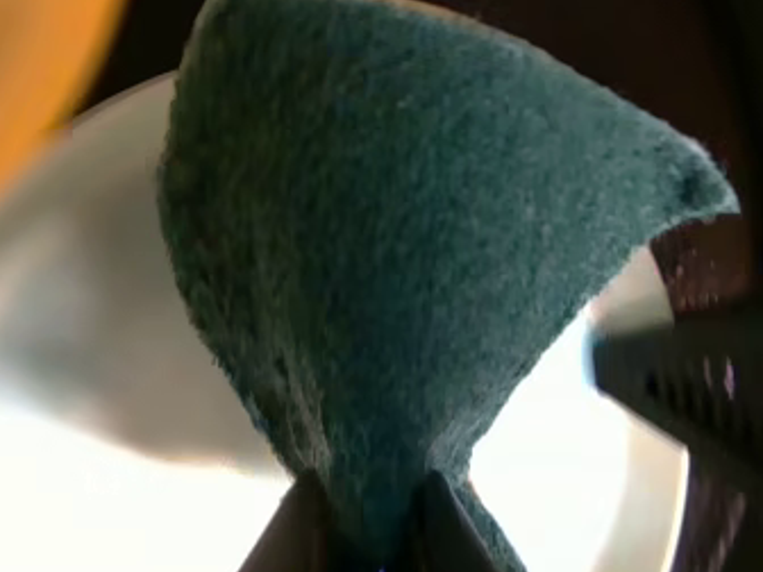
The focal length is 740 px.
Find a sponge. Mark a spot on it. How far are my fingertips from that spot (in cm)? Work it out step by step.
Where the fingertips would meet: pixel (362, 509), depth ≈ 9.5 cm
Sponge: pixel (416, 189), depth ≈ 8.6 cm
Ahead = object depth - fingertip depth = 8.6 - 9.5 = -0.9 cm
Right of the fingertips ≈ 0.6 cm
Down from the fingertips ≈ -4.1 cm
Distance = sqrt(ahead^2 + right^2 + down^2) = sqrt((-0.9)^2 + 0.6^2 + (-4.1)^2) = 4.2 cm
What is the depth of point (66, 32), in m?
0.133
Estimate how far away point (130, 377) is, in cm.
15.0
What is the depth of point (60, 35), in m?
0.133
